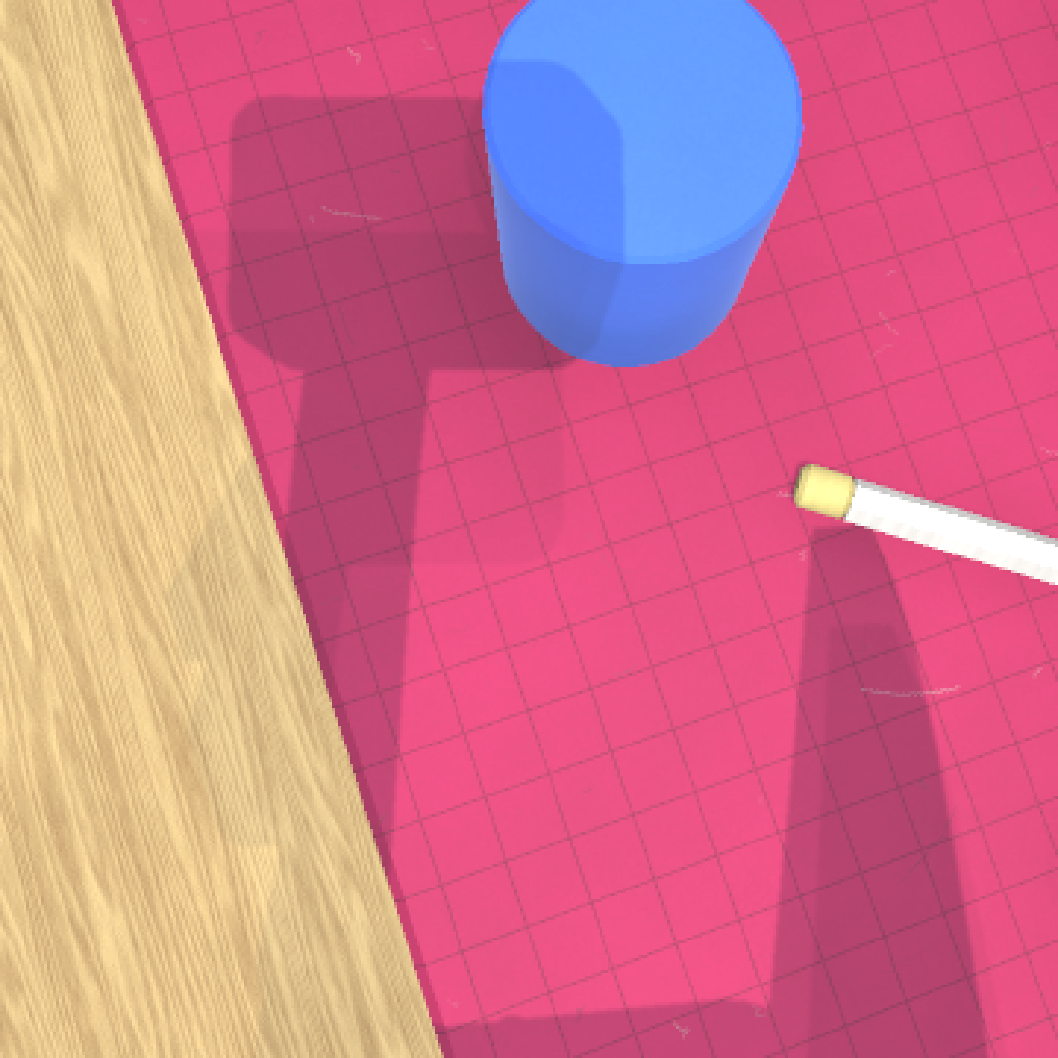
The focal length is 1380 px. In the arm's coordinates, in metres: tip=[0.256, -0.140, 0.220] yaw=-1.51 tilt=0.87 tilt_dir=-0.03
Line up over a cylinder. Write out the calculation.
Cylinder: at (636, 157)
Where the gripper would land if lowered straight down: (556, 764)
Gap right in the picture ~ 0.013 m
Gap up in the picture ~ 0.079 m
Picture right, in the arm's axes = (cos(yaw), sin(yaw)) = (cos(-1.51), sin(-1.51)) = (0.061, -0.998)
Picture up, in the arm's axes = (-sin(yaw), cos(yaw)) = (0.998, 0.061)
Move = gap right * picture right + gap up * picture up = 0.013 * (0.061, -0.998) + 0.079 * (0.998, 0.061) = (0.080, -0.008) m
Goal = tip + move = (0.256, -0.140) + (0.080, -0.008) = (0.336, -0.148) m
Length of the move = sqrt(0.080**2 + (-0.008)**2) = 0.080 m
Lined up already (within 0.02 m)? 0.080 >= 0.02, so no
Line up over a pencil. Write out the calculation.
Pencil: at (1041, 556)
Where the gripper would land if lowered straight down: (556, 764)
Gap right in the picture ~ 0.081 m
Gap up in the picture ~ 0.030 m
Picture right, in the arm's axes = (cos(yaw), sin(yaw)) = (cos(-1.51), sin(-1.51)) = (0.061, -0.998)
Picture up, in the arm's axes = (-sin(yaw), cos(yaw)) = (0.998, 0.061)
Move = gap right * picture right + gap up * picture up = 0.081 * (0.061, -0.998) + 0.030 * (0.998, 0.061) = (0.035, -0.079) m
Goal = tip + move = (0.256, -0.140) + (0.035, -0.079) = (0.291, -0.219) m
Length of the move = sqrt(0.035**2 + (-0.079)**2) = 0.086 m
Lined up already (within 0.02 m)? 0.086 >= 0.02, so no
